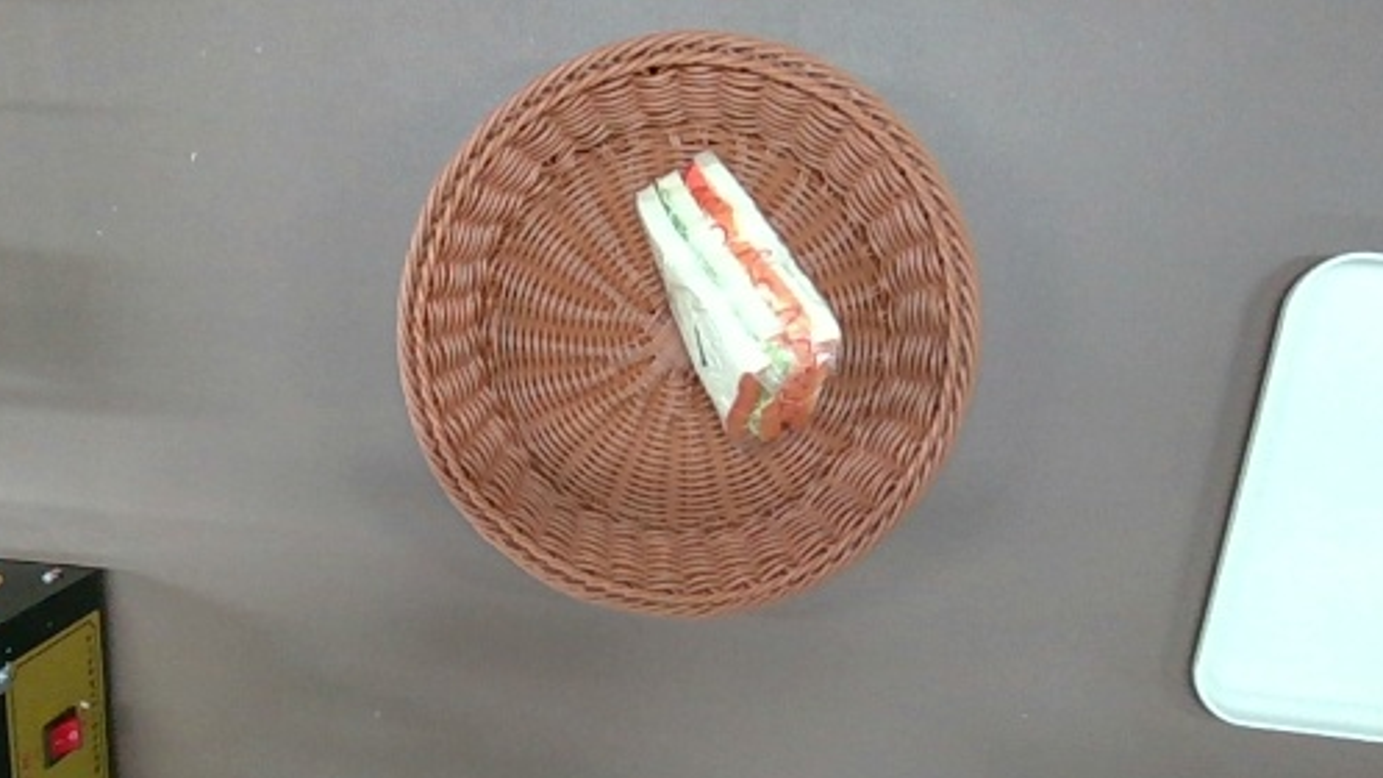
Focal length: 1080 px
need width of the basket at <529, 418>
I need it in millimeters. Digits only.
294
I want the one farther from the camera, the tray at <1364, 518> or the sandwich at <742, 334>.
tray
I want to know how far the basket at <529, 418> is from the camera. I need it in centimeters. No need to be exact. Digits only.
61
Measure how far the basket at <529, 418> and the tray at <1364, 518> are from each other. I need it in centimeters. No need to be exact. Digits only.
46
